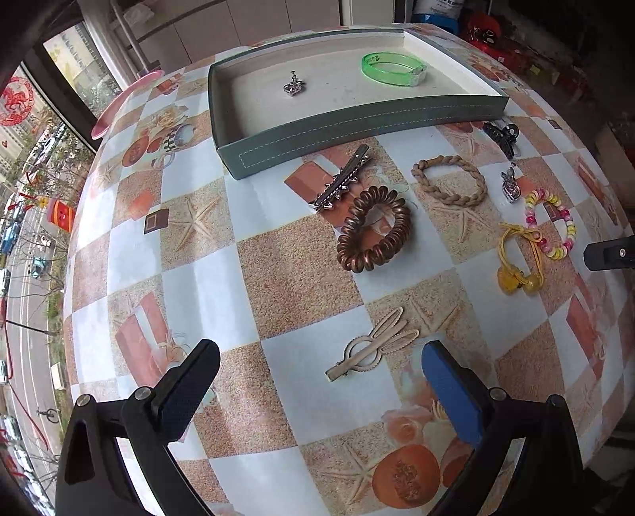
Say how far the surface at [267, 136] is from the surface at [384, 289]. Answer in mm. approx. 125 mm
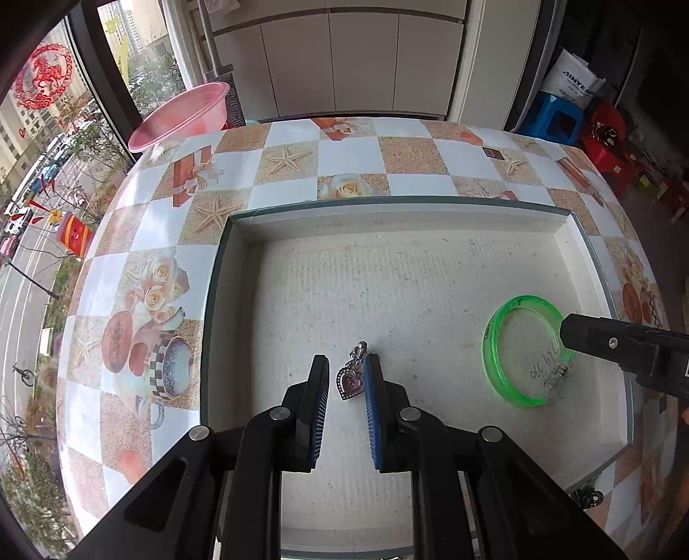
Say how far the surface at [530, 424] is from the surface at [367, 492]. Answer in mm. approx. 116 mm
